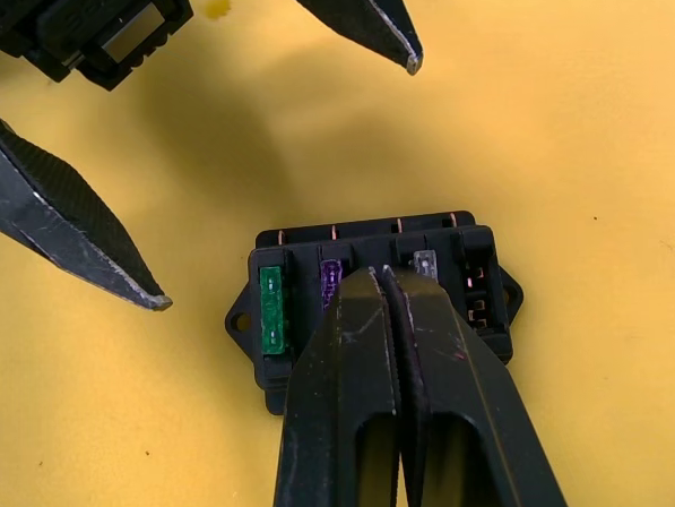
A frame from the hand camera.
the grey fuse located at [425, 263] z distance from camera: 4.5 inches.
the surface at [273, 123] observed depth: 5.7 inches.
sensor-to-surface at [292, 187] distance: 5.4 inches.
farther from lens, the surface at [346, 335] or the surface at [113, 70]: The surface at [113, 70].
